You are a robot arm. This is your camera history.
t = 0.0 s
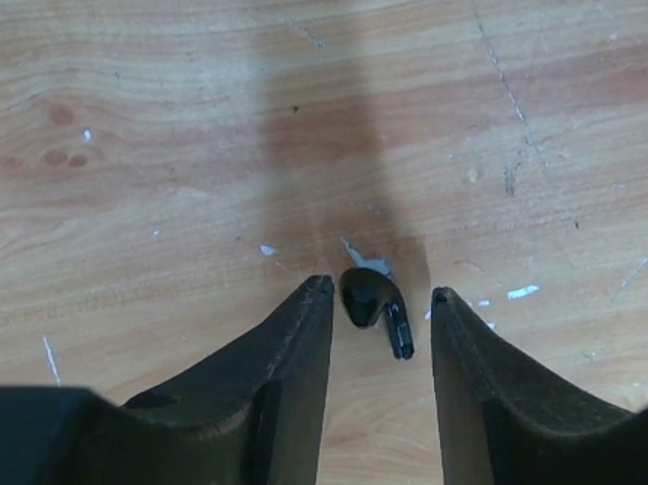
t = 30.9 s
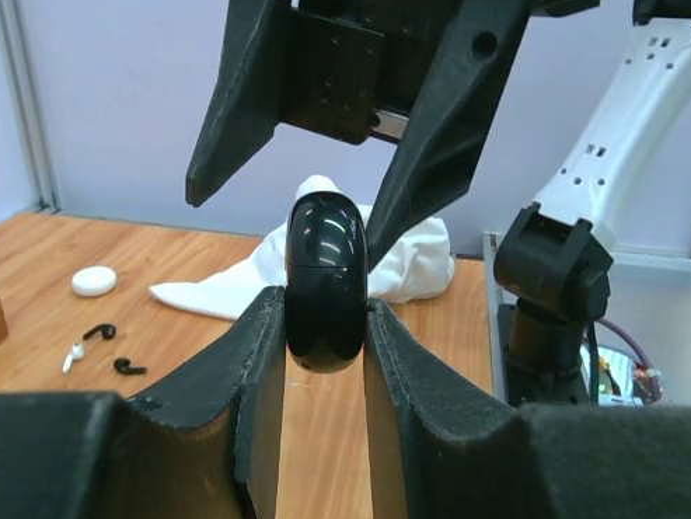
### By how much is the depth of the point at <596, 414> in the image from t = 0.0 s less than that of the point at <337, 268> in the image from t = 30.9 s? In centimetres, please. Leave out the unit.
6

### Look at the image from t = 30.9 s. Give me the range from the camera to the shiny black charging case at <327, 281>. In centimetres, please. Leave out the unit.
13

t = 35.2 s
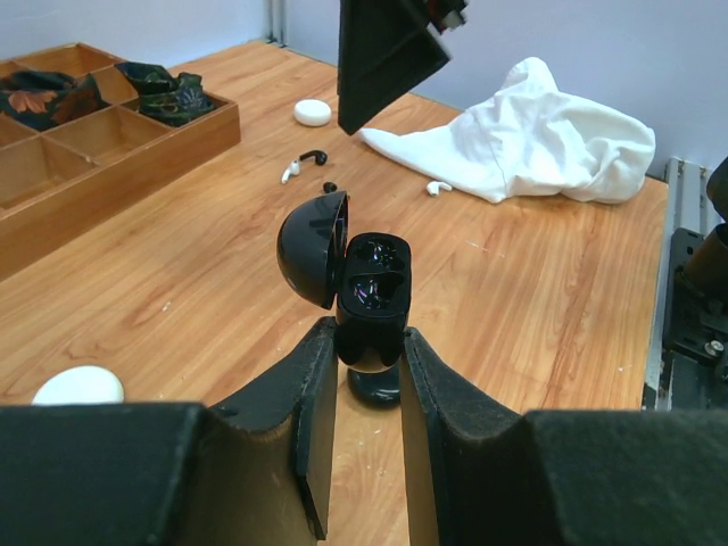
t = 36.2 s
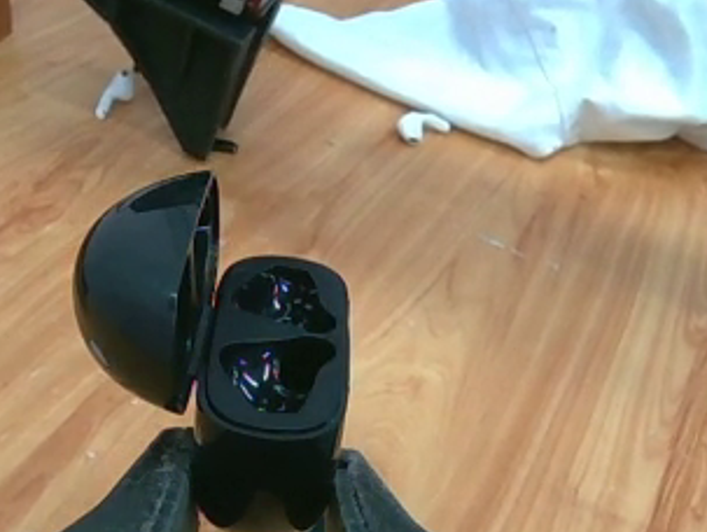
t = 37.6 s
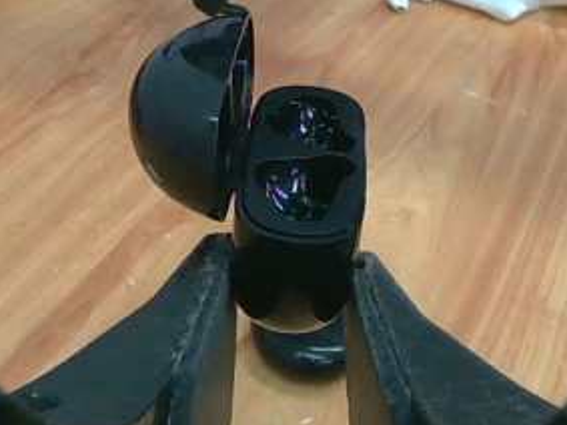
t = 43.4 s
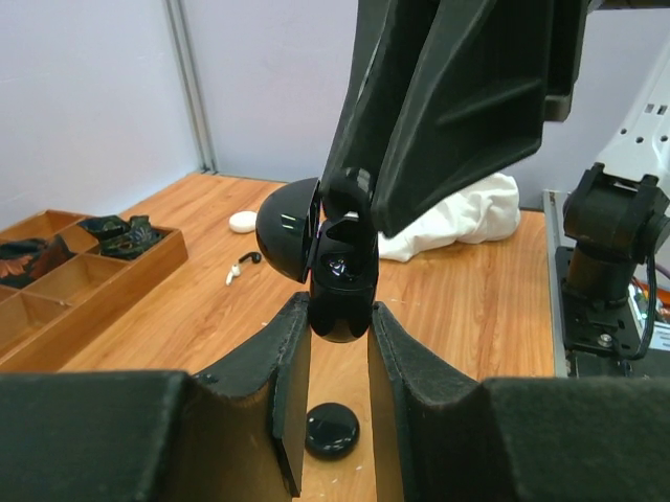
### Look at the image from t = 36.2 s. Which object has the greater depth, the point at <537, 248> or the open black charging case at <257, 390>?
point at <537, 248>

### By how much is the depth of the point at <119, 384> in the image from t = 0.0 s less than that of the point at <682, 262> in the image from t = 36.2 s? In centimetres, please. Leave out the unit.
29

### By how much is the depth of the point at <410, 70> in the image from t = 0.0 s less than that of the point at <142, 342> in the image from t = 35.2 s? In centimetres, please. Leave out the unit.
19

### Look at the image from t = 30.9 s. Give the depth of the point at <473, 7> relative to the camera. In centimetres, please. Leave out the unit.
17

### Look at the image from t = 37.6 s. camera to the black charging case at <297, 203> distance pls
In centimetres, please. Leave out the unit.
12

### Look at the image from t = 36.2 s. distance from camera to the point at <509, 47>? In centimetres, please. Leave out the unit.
56

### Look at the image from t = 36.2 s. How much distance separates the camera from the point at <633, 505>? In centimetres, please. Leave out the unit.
35

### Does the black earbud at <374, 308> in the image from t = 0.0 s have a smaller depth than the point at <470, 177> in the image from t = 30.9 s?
Yes.

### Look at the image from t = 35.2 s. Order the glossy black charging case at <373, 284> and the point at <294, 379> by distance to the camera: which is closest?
point at <294, 379>

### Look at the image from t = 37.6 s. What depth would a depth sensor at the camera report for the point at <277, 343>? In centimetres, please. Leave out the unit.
30

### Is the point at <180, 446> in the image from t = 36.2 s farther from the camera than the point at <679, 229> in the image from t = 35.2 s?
No.

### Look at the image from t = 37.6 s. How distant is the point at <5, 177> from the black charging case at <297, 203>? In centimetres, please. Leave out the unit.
28

